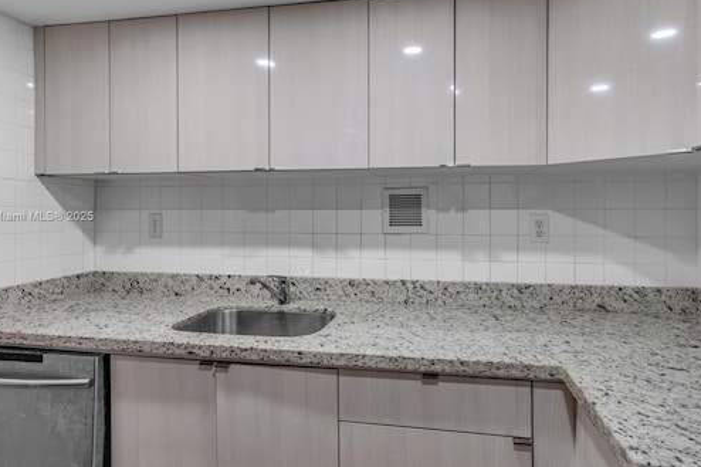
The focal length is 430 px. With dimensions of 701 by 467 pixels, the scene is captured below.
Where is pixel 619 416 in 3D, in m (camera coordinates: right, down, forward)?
(0.56, 0.38, 0.90)

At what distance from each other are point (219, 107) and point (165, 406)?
115cm

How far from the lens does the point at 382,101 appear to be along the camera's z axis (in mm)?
1645

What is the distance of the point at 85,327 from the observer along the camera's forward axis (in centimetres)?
163

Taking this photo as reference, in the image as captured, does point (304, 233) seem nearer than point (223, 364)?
No

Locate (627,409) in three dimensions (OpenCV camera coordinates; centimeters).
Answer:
(60, 38, 93)

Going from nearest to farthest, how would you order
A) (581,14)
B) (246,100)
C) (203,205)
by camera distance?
1. (581,14)
2. (246,100)
3. (203,205)

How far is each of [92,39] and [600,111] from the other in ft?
6.83

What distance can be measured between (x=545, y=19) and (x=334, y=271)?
53.1 inches

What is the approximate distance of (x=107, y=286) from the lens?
7.52 ft

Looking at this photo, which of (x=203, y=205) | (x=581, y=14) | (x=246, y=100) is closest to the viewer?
(x=581, y=14)

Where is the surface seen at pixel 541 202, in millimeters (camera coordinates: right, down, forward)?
(828, -136, 1842)

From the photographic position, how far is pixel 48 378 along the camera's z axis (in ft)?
5.14

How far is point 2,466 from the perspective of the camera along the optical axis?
5.29 ft

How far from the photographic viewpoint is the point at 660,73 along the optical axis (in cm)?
123

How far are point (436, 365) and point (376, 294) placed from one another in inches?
28.8

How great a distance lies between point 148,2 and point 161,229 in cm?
105

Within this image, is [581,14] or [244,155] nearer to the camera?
[581,14]

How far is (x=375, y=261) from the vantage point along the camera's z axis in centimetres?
201

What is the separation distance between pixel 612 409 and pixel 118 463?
5.17 feet

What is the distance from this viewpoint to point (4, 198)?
188cm

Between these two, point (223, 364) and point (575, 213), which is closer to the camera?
point (223, 364)

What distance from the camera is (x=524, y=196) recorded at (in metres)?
1.86
